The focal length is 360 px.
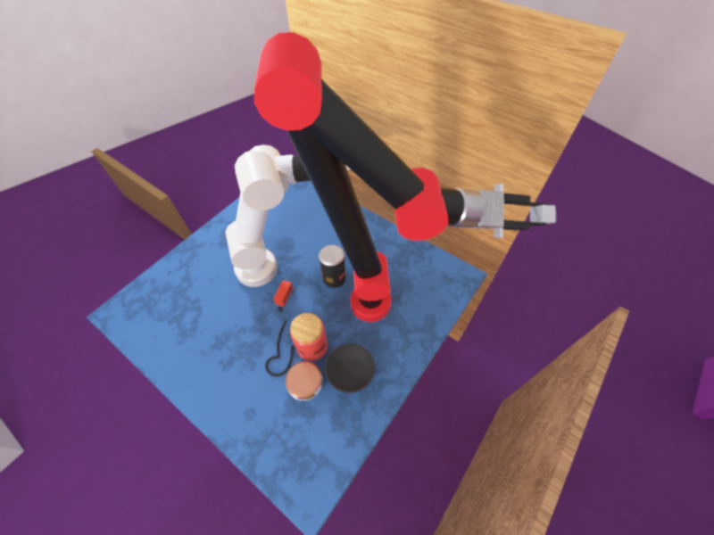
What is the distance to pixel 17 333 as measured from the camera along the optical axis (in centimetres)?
181.0

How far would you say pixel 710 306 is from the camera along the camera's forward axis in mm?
1830

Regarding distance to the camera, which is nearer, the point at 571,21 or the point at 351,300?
the point at 571,21

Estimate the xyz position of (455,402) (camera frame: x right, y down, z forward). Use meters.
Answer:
(0.431, 0.591, 1.590)

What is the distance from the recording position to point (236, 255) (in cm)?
91.2

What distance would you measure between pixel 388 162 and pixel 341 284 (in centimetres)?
53.4

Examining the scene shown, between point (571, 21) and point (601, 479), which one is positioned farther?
point (601, 479)

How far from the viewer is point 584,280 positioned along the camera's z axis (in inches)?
75.87

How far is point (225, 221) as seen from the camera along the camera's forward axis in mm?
1174

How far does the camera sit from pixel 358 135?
1.648 ft

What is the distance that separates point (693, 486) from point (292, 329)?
1.704 m

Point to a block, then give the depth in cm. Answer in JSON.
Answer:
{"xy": [283, 293], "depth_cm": 98.2}

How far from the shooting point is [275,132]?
8.811ft

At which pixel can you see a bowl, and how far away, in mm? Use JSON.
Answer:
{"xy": [350, 368], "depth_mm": 892}

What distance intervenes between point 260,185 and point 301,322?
0.315 m

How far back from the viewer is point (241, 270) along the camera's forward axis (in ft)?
3.357

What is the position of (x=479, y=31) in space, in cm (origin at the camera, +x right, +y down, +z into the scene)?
(25.8, -49.6, 76.5)

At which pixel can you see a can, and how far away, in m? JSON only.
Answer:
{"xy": [332, 266], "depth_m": 0.929}

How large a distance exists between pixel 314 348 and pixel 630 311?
1763 millimetres

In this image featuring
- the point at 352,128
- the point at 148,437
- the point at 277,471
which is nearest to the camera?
the point at 352,128
